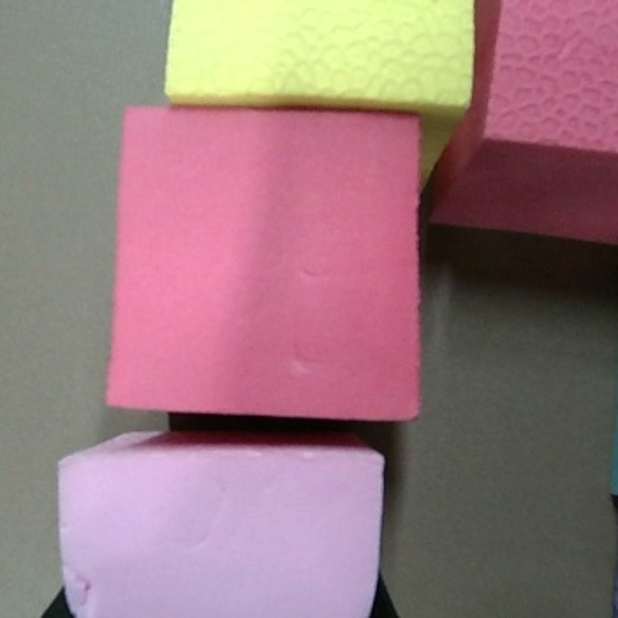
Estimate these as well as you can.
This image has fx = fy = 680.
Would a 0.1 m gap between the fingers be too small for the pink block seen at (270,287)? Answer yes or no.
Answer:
No
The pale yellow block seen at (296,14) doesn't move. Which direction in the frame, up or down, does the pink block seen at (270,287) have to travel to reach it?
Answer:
up
